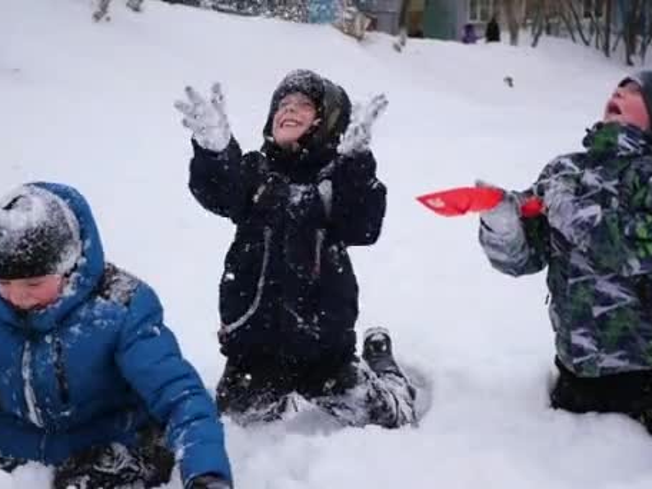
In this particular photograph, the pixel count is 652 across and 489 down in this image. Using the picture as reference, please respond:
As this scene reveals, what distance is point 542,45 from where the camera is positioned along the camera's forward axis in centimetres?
2599

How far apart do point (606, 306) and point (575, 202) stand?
40 centimetres

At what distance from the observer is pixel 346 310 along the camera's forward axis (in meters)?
3.06

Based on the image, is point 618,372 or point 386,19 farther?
point 386,19

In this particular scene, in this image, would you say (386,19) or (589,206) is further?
(386,19)

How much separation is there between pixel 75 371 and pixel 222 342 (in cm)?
91

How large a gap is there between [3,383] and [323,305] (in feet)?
3.94

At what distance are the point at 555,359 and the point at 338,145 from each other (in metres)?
1.26

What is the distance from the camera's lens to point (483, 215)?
2.93 meters

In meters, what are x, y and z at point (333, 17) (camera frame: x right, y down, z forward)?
(0.19, -5.58, 19.10)

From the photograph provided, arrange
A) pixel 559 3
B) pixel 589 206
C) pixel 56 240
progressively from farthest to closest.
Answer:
pixel 559 3
pixel 589 206
pixel 56 240

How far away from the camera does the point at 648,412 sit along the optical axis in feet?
9.24

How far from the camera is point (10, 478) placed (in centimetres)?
227

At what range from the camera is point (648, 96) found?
2.72 m

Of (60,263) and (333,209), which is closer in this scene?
(60,263)

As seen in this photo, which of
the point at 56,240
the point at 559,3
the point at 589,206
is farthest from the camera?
the point at 559,3

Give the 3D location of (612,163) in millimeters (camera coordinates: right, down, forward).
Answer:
(1018, -287, 2762)

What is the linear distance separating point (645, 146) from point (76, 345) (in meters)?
2.01

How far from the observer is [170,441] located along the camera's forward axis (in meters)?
2.10

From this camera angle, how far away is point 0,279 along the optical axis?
2.09m

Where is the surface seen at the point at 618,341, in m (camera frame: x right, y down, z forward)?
(1.06, 0.35, 2.83)

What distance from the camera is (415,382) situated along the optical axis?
348cm

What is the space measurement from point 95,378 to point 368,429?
101 centimetres
